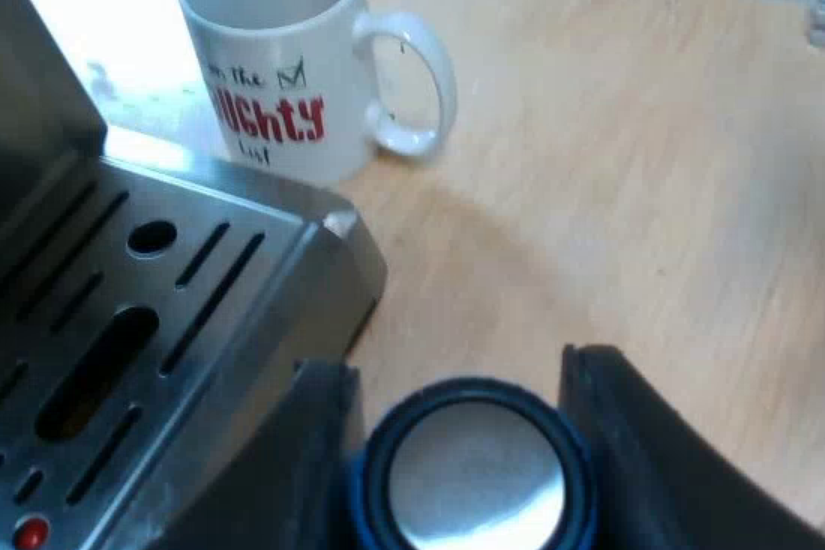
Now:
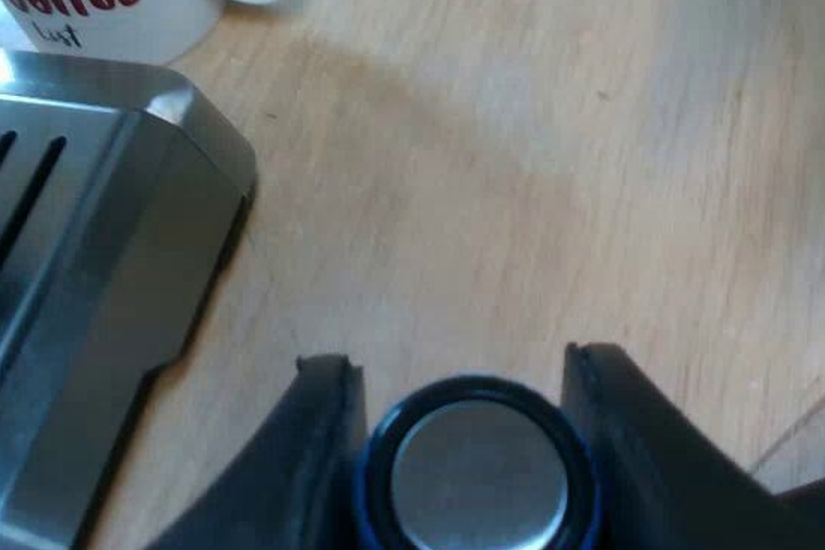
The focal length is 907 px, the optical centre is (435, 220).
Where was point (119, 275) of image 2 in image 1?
[286, 339]
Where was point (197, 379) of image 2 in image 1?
hidden
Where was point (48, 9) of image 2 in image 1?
[255, 134]
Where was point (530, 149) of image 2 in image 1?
[597, 303]
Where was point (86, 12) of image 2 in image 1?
[281, 140]
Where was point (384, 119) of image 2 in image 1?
[487, 259]
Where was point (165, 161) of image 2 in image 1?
[330, 262]
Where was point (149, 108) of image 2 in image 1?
[325, 222]
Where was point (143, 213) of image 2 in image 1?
[309, 298]
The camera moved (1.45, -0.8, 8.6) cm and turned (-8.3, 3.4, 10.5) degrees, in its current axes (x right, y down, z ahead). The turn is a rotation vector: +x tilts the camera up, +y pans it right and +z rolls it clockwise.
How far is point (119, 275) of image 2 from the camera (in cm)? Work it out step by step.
Same point in image 1: (286, 339)
Lens distortion: small
Without the rotation = (286, 339) rotated by (8.3, -3.4, -10.5) degrees = (245, 238)
Disparity in x = 245 - 119 = 126 px
Pixels from centre = 245 - 435 = -190 px
Depth = (focal length * move right - pixels from centre * move ahead) / disparity = (907 * 1.45 - (-190) * 8.6) / 126 = (1315.15 - (-1634)) / 126 = 2949.15 / 126 = 23.4 cm
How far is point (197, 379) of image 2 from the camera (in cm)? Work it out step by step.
Same point in image 1: hidden, so can't triangulate
Depth ~ 27.4 cm
